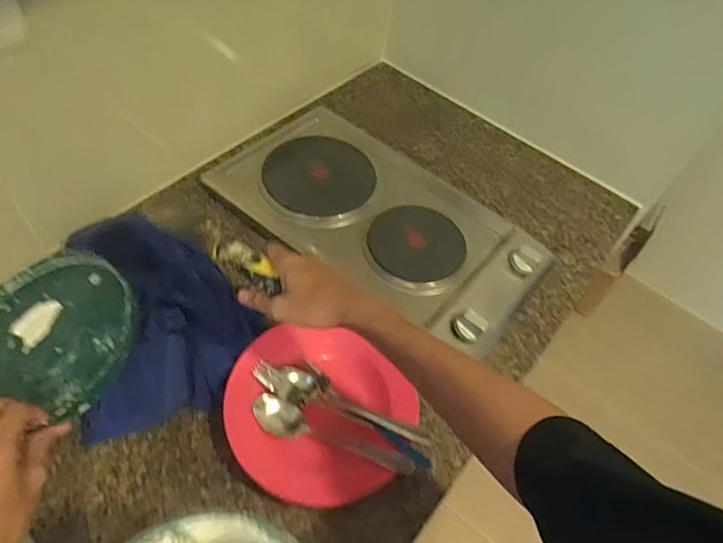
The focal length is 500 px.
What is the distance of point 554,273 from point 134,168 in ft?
2.276

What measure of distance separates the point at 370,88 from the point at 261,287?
60.1 cm

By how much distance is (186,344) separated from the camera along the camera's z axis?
0.591m

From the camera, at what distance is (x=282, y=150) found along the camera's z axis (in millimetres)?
809

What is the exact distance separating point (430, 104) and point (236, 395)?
66.8 centimetres

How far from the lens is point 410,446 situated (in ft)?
1.784

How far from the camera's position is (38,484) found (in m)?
0.385

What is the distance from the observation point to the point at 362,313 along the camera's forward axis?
44.0cm

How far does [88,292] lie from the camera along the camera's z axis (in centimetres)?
48.0

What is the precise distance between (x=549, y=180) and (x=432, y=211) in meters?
0.248

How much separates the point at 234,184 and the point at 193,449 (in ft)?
1.297

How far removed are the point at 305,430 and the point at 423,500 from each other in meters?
0.153

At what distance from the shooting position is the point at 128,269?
600 mm

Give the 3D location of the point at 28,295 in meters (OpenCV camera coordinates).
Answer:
(-0.340, 0.025, 0.506)

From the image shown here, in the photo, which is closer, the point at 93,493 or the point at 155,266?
the point at 93,493

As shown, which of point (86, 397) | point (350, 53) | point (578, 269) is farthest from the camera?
point (350, 53)

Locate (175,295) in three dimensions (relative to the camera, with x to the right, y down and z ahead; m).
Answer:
(-0.227, 0.030, 0.607)

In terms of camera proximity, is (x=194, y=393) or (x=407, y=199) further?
(x=407, y=199)

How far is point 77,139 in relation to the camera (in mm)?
716

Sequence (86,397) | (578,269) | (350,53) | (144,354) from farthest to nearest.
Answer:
(350,53) → (578,269) → (144,354) → (86,397)

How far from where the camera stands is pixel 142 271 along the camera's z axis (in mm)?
605

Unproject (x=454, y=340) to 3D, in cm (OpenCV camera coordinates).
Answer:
(12.2, 9.1, 64.9)

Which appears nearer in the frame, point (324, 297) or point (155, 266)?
point (324, 297)
